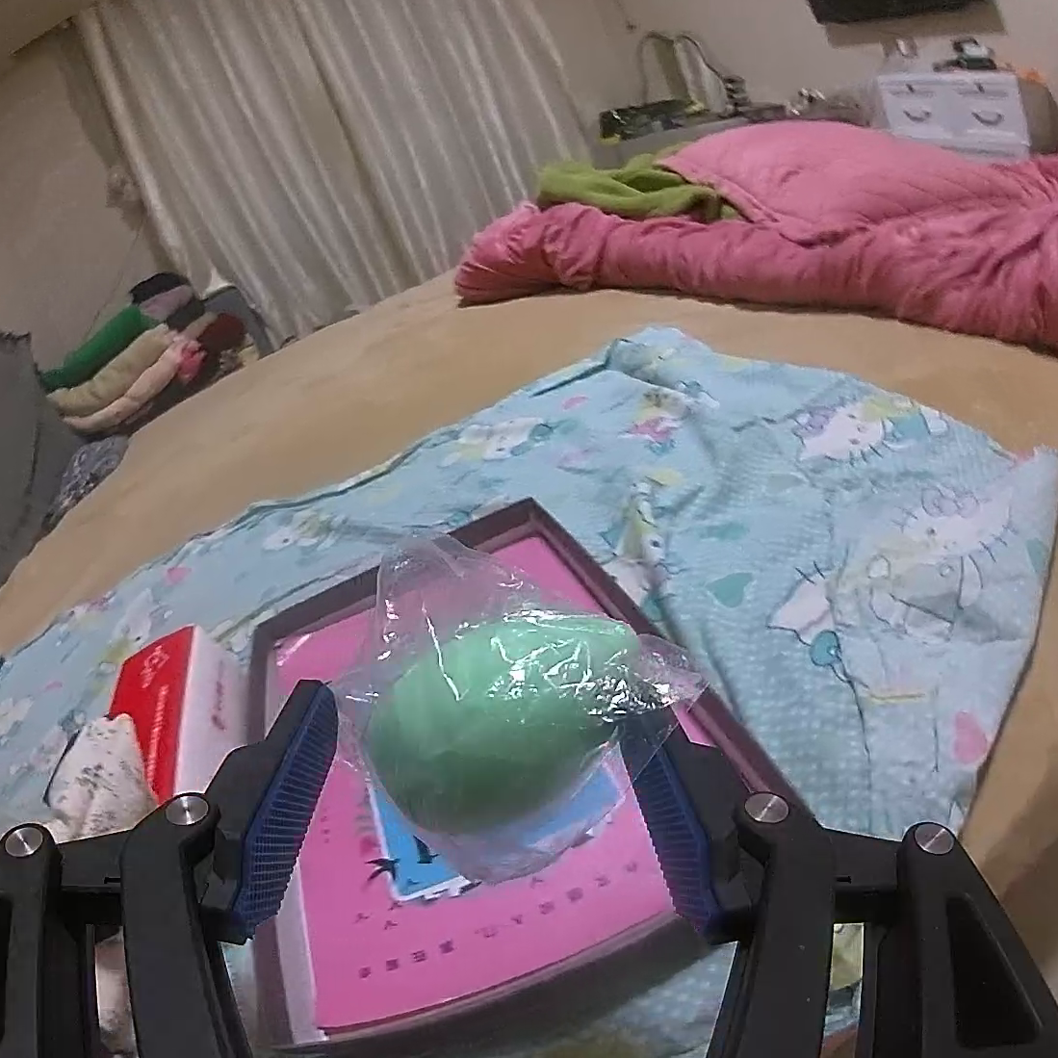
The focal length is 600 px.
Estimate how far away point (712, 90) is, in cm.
218.5
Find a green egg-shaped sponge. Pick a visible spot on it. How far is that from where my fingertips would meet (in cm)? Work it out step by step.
Where the fingertips would meet: pixel (488, 701), depth ≈ 12.9 cm
Green egg-shaped sponge: pixel (496, 719), depth ≈ 9.7 cm
Forward = object depth − fingertip depth = 9.7 − 12.9 = -3.2 cm
Right of the fingertips ≈ 0.1 cm
Down from the fingertips ≈ -0.6 cm
Total distance = √(forward² + right² + down²) = √((-3.2)² + 0.1² + (-0.6)²) = 3.3 cm
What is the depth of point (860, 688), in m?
0.230
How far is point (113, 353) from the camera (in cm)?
167.5
